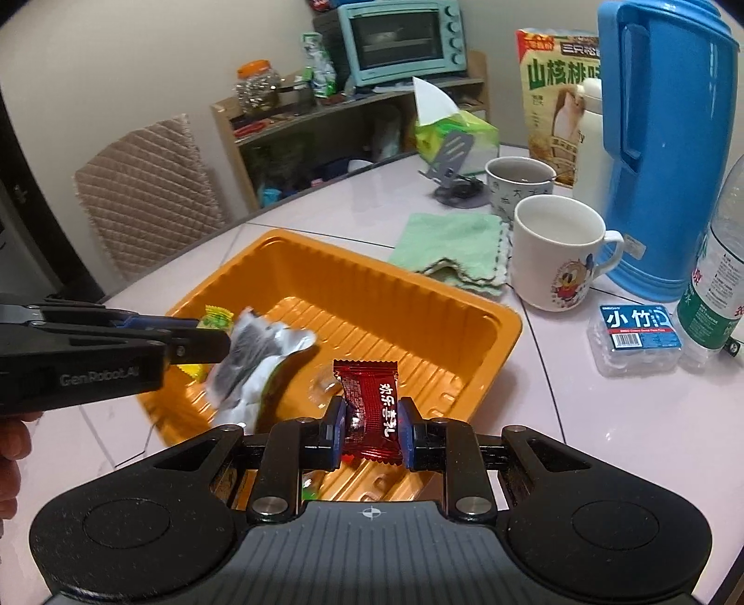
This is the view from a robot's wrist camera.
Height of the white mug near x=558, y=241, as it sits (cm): 9
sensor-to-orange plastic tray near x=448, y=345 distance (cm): 26
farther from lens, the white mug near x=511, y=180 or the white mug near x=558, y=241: white mug near x=511, y=180
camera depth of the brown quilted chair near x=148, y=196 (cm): 87
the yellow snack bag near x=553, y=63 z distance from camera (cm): 32
